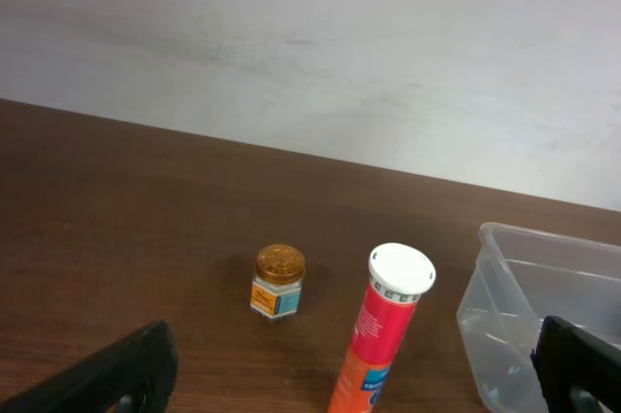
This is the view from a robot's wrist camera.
The approach depth from the fingertips to the white cap located at column 400, row 267 is about eight centimetres.
By my estimate, the small gold-lidded jar located at column 280, row 259 is thirty centimetres from the camera.
To bring the tool in line with the white cap located at column 400, row 267, nudge it right.
I need to move sideways to line up with the small gold-lidded jar located at column 280, row 259, and the move is six centimetres to the left.
